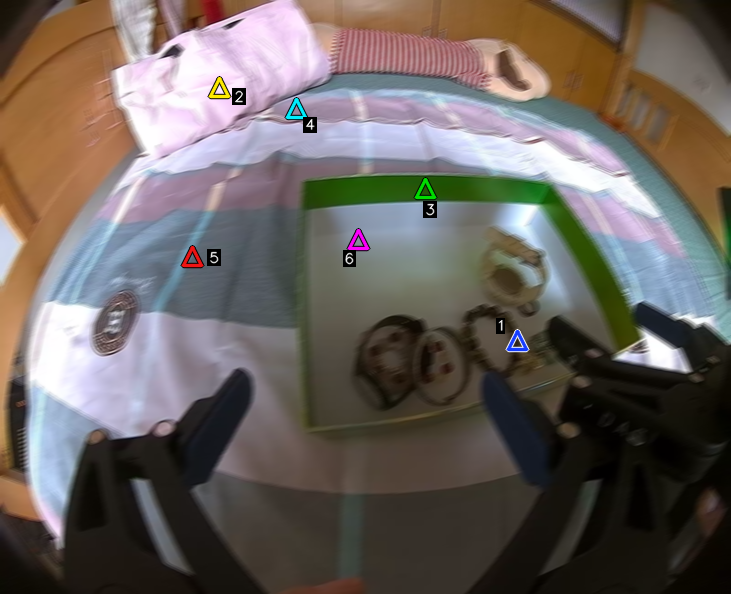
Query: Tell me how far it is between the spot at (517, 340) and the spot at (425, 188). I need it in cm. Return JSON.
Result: {"answer_cm": 16.5}
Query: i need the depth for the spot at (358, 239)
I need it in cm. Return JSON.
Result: {"answer_cm": 28.5}
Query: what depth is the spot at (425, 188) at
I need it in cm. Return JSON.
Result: {"answer_cm": 25.3}
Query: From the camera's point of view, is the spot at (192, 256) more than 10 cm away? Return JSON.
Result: {"answer": true}
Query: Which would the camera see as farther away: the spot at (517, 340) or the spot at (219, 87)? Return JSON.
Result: {"answer": "spot at (219, 87)"}
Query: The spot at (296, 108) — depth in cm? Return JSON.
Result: {"answer_cm": 49.1}
